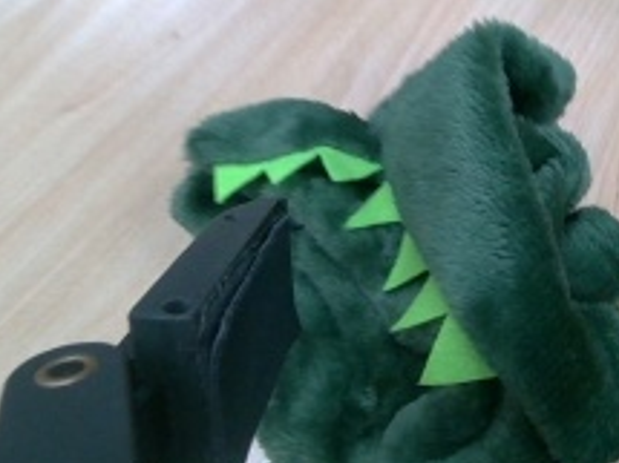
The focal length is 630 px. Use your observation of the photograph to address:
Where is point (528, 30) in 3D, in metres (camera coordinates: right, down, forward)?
(0.099, -0.092, 0.269)

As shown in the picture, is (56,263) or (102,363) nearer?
(102,363)

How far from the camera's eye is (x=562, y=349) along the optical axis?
118mm

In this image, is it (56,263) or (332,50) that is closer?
(56,263)

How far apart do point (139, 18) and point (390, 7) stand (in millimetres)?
114

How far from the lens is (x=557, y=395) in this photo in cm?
11.9

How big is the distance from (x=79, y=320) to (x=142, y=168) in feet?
0.209

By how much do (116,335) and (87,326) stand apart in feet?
0.038

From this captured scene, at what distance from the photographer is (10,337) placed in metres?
0.248

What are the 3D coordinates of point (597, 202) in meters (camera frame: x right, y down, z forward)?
(0.115, -0.011, 0.234)

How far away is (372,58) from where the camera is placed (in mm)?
274

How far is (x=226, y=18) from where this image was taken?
0.292 m

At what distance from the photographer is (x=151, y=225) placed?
0.257 meters

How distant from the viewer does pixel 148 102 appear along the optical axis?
280mm

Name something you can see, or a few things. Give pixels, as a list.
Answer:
- plush (456,335)

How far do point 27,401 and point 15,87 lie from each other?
255 mm

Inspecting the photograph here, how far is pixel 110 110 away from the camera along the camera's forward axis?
28.0cm
